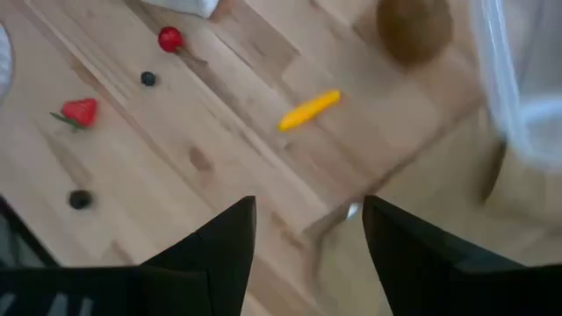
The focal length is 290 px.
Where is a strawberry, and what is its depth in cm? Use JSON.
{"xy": [79, 110], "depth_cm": 31.7}
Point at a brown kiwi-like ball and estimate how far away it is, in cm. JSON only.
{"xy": [414, 21], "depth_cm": 20.3}
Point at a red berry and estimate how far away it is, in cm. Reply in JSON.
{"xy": [170, 39], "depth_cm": 28.5}
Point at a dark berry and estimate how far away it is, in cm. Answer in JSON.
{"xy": [81, 197], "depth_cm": 33.9}
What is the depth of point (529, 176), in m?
0.229
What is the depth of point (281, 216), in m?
0.293
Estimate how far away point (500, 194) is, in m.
0.234
